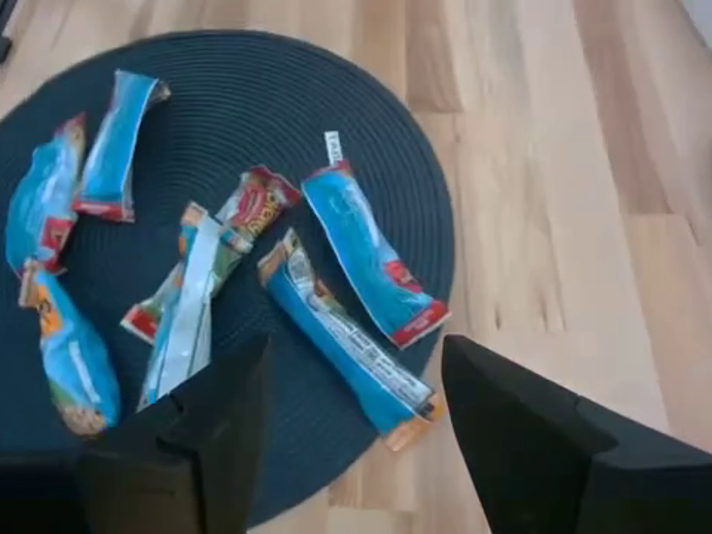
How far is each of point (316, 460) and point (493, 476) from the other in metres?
0.188

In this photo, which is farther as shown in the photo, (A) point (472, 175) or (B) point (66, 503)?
(A) point (472, 175)

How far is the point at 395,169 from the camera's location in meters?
0.332

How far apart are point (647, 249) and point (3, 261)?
41.6 centimetres

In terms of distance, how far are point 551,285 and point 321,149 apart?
17.5 cm

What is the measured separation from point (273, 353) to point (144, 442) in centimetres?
22.5

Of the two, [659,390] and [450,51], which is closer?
[659,390]

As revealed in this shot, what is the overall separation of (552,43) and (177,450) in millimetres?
416

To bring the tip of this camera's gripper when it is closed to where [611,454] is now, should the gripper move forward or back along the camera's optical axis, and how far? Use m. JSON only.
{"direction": "back", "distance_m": 0.049}

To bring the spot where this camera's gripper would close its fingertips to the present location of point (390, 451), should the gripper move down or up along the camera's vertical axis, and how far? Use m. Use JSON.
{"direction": "down", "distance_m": 0.079}

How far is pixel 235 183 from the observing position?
1.082 ft

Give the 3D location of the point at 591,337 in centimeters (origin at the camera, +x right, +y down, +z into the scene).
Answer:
(13.2, 4.0, 28.4)

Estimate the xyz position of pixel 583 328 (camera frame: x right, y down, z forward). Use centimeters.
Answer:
(12.9, 3.5, 28.6)

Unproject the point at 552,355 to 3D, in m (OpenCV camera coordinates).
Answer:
(0.109, 0.050, 0.279)

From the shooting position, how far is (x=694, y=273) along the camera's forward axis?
11.77 inches

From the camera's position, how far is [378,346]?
261mm

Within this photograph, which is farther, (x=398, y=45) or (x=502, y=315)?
(x=398, y=45)

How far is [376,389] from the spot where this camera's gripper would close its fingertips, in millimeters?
143

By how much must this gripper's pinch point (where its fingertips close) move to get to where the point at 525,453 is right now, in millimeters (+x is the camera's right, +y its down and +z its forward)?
(25, 9, -35)

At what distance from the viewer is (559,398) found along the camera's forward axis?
0.251ft

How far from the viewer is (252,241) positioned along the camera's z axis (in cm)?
29.1

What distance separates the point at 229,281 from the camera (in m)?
0.300

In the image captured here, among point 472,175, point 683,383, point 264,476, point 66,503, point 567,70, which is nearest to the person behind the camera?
point 66,503

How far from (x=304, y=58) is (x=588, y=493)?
37.9 centimetres

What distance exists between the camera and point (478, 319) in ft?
0.947

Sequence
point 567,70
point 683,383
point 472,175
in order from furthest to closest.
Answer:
point 567,70 → point 472,175 → point 683,383

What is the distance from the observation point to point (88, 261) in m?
0.306
